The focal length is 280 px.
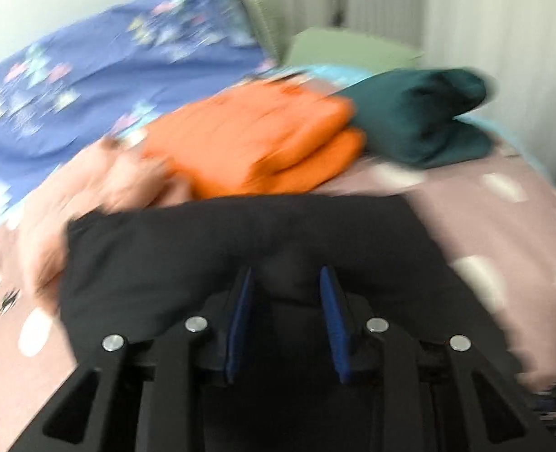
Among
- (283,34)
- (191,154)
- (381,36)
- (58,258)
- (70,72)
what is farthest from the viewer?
(283,34)

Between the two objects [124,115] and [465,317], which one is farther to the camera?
[124,115]

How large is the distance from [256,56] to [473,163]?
3.165 ft

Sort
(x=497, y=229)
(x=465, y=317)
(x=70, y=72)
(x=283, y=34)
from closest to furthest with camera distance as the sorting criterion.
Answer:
1. (x=465, y=317)
2. (x=497, y=229)
3. (x=70, y=72)
4. (x=283, y=34)

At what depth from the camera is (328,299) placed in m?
0.089

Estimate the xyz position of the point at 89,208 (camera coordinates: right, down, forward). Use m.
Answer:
(-0.180, -0.013, 0.222)

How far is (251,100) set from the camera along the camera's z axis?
38.0cm

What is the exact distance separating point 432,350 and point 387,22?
1.196 meters

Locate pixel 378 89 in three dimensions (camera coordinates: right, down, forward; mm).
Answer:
(142, -190, 342)

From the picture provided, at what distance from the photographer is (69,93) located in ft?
2.158

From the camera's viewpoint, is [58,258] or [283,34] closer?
[58,258]

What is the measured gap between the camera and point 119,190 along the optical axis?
24.1cm

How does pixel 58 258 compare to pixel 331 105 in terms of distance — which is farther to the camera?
pixel 331 105

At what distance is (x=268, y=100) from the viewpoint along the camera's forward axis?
36.5 centimetres

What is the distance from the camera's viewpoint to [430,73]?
11.83 inches

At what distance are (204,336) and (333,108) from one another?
1.118 ft

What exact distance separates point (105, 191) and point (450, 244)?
1.154ft

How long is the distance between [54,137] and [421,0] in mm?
1372

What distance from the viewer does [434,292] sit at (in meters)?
0.124

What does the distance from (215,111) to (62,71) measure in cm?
75.8

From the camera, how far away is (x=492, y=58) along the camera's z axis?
0.619 metres

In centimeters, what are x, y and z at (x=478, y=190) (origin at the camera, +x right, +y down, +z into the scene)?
(26.2, -4.1, 29.6)

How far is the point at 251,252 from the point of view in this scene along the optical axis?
0.114m
